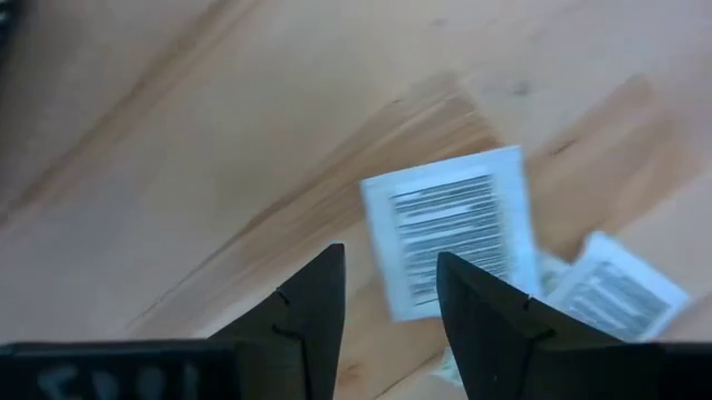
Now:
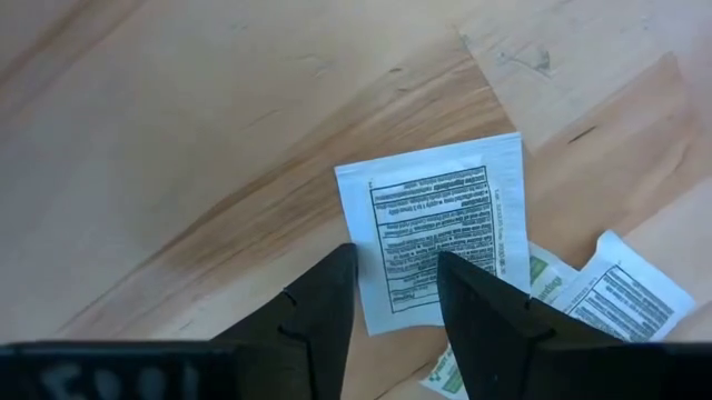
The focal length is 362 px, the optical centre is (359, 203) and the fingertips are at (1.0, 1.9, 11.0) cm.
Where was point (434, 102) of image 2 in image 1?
[433, 125]
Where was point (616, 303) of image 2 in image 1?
[610, 297]
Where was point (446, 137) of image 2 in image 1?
[444, 153]
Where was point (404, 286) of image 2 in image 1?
[423, 281]
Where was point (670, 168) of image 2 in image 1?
[651, 173]
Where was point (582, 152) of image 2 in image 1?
[567, 162]
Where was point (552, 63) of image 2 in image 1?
[529, 90]
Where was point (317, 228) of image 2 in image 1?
[348, 228]
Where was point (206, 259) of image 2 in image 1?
[259, 255]
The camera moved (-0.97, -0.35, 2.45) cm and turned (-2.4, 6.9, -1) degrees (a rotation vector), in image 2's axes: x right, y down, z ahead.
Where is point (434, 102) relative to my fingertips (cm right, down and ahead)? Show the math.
In image 1: (433, 125)
Lens distortion: small
Without the rotation = (433, 125) rotated by (2.4, -6.9, 1) degrees = (390, 111)
Shift in x = 390 − 434 = -44 px
Pixels from centre = 390 − 359 = 31 px
Depth = (focal length × move right − pixels from centre × move ahead) / shift = (362 × (-0.97) − 31 × 2.45) / (-44) = (-351.14 − 75.95) / (-44) = -427.09 / (-44) = 9.7 cm
Right of the camera = (x − centre x) × depth / focal length = (434 − 359) × 9.7 / 362 = 2.0 cm
Down from the camera = (y − centre y) × depth / focal length = (102 − 203) × 9.7 / 362 = -2.7 cm
Offset = (right, down, depth) − fingertips = (2.0, -2.7, 9.7) − (1.0, 1.9, 11.0) = (1.0, -4.6, -1.3) cm
Between the fingers? no
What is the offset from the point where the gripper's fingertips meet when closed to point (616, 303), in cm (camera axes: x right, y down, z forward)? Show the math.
In image 1: (610, 297)
Lens distortion: small
Without the rotation = (610, 297) rotated by (2.4, -6.9, 1) degrees = (547, 279)
Shift in x = 547 − 616 = -69 px
Pixels from centre = 547 − 359 = 188 px
Depth = (focal length × move right − pixels from centre × move ahead) / shift = (362 × (-0.97) − 188 × 2.45) / (-69) = (-351.14 − 460.6) / (-69) = -811.74 / (-69) = 11.8 cm
Right of the camera = (x − centre x) × depth / focal length = (616 − 359) × 11.8 / 362 = 8.4 cm
Down from the camera = (y − centre y) × depth / focal length = (303 − 203) × 11.8 / 362 = 3.3 cm
Offset = (right, down, depth) − fingertips = (8.4, 3.3, 11.8) − (1.0, 1.9, 11.0) = (7.4, 1.4, 0.8) cm
Between the fingers? no
